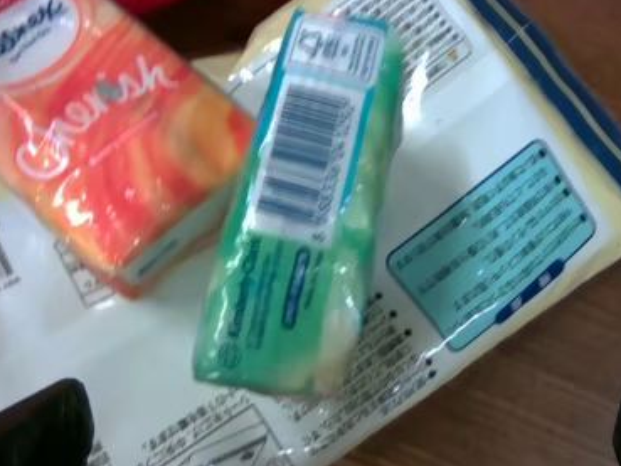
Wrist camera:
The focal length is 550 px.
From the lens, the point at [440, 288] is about 0.147 meters away.
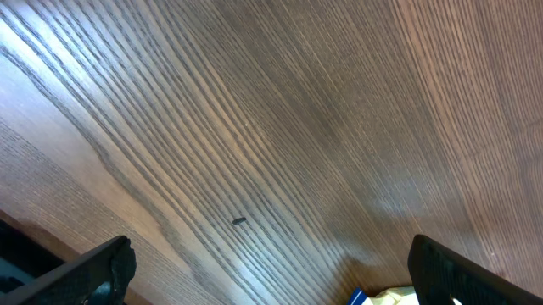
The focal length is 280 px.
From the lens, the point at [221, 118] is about 0.207 meters away.
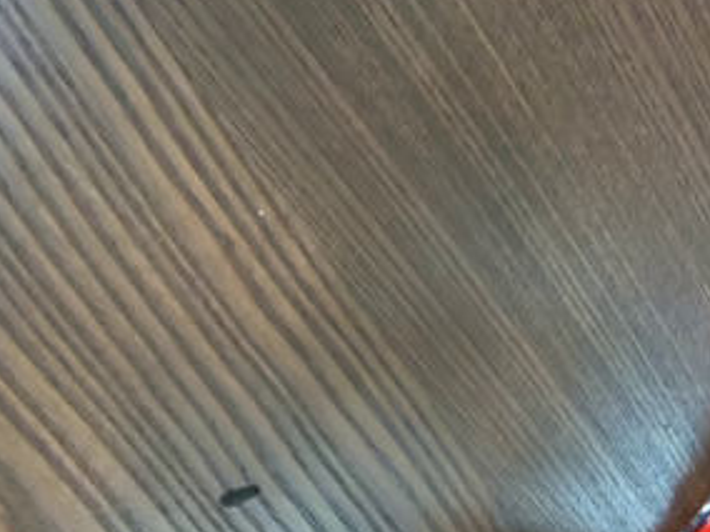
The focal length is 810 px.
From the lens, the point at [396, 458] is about 0.245 meters away.
